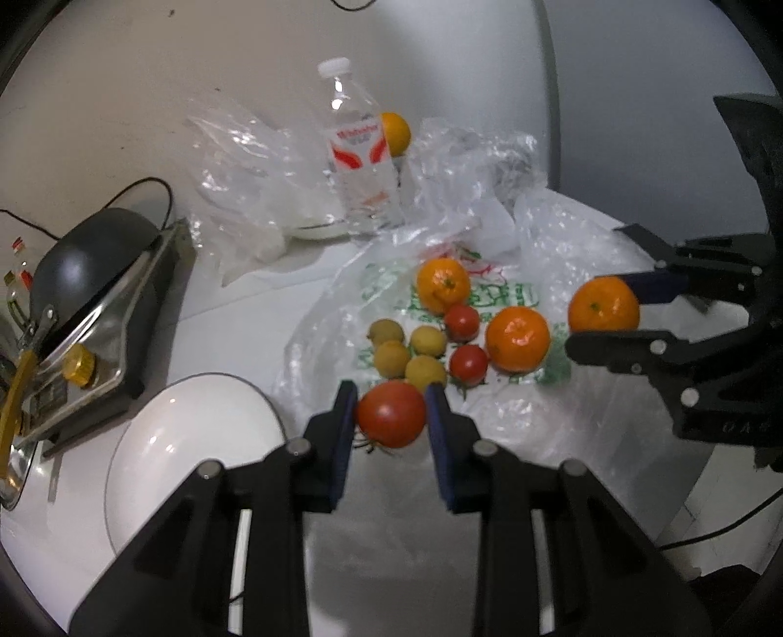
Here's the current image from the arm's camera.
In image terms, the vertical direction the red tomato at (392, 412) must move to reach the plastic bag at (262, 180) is up.
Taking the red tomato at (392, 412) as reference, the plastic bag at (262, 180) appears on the left side in the photo.
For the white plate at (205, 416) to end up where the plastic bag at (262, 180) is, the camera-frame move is 1.4 cm to the right, 21.5 cm up and 7.1 cm forward.
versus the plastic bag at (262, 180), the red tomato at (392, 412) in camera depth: closer
